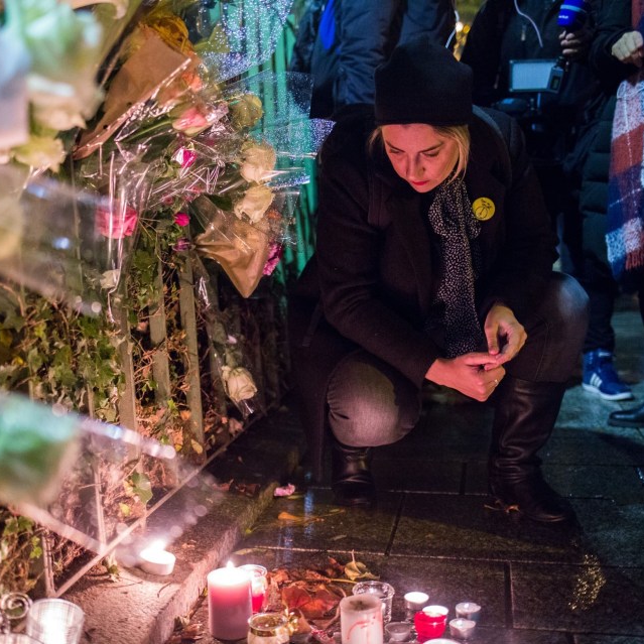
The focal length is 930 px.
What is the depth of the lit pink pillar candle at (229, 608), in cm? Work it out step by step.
Endpoints: (228, 567), (231, 641)
True span ≈ 20.2 cm
Apparent span = √((231 - 228)² + (641 - 567)²) = 74 px
Depth = focal length × true span / apparent span = 930 × 20.2 / 74 = 253.9 cm
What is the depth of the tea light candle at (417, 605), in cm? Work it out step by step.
Endpoints: (411, 591), (410, 621)
True span ≈ 8.4 cm
Apparent span = √((411 - 410)² + (621 - 591)²) = 30 px
Depth = focal length × true span / apparent span = 930 × 8.4 / 30 = 260.4 cm
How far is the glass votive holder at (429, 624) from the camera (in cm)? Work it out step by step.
Endpoints: (431, 604), (431, 639)
True span ≈ 9.2 cm
Apparent span = 639 - 604 = 35 px
Depth = focal length × true span / apparent span = 930 × 9.2 / 35 = 244.5 cm
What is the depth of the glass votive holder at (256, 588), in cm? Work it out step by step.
Endpoints: (248, 563), (262, 611)
True span ≈ 14.4 cm
Apparent span = √((262 - 248)² + (611 - 563)²) = 50 px
Depth = focal length × true span / apparent span = 930 × 14.4 / 50 = 267.8 cm
